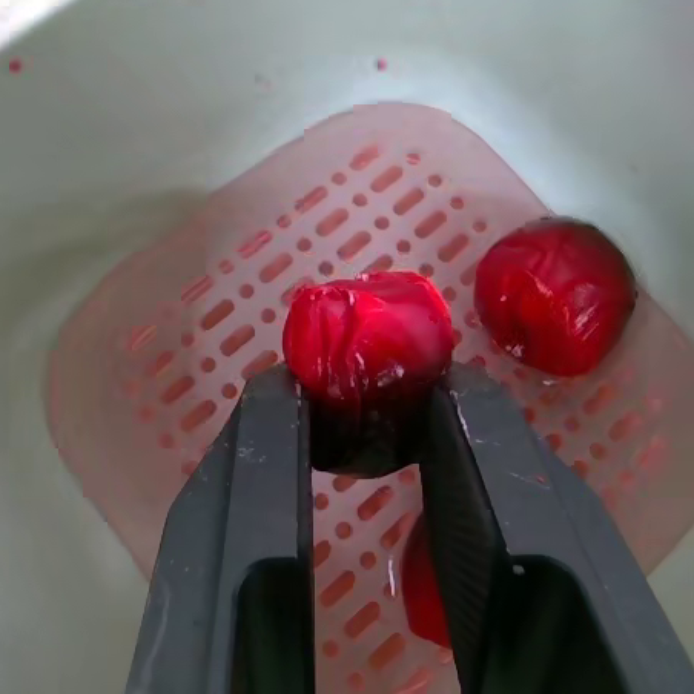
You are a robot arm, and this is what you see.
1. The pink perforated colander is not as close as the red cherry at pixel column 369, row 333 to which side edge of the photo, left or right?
Right.
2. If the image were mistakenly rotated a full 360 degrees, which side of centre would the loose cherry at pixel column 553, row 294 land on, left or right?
Right.
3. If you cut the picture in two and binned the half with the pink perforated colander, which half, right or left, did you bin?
Left.
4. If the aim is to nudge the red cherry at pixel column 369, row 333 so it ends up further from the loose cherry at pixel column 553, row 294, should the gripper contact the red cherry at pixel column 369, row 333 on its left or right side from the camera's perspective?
Right.
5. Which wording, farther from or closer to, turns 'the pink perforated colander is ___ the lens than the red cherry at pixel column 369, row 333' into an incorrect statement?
Closer to.
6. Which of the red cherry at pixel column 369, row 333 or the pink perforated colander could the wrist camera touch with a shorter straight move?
The red cherry.
